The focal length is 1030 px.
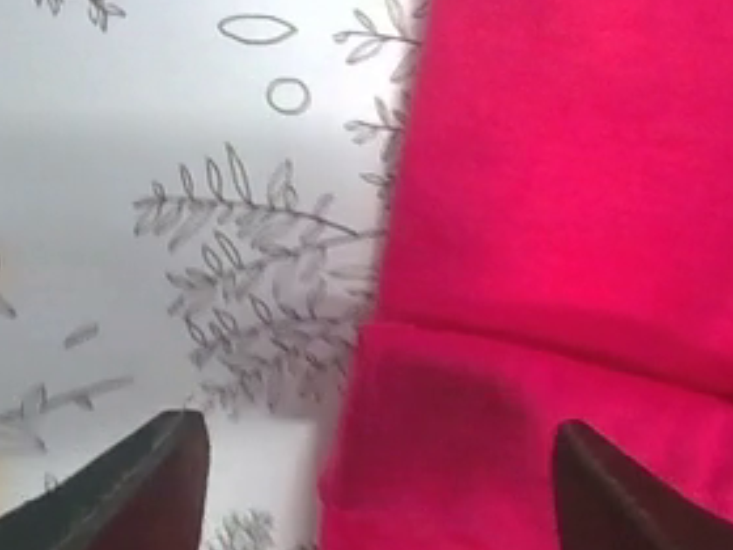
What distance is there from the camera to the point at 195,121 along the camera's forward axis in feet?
0.52

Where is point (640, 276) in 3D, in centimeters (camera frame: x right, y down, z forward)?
(4.6, 0.0, 17.3)

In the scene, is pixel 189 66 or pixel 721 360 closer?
pixel 189 66

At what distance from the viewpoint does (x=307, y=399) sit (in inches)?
6.96

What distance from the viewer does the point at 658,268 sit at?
173 millimetres

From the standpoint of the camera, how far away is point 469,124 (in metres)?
0.16

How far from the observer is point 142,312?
0.17 meters

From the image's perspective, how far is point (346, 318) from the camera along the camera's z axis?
0.17 metres

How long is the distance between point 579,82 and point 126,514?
98 millimetres

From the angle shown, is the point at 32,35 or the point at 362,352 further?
the point at 362,352

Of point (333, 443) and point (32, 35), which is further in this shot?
point (333, 443)

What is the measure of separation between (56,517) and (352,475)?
8.1cm

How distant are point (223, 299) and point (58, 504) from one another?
6.6 cm

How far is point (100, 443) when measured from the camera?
0.560 ft

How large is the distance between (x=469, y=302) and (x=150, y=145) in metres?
0.06

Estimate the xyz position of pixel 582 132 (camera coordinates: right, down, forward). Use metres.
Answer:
(0.035, -0.023, 0.165)

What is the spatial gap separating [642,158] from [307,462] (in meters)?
0.08

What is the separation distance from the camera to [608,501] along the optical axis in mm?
113

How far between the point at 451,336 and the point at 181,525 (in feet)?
0.18

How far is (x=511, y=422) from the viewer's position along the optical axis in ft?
0.56

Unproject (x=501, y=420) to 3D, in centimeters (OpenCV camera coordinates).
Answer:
(2.2, 2.4, 17.0)
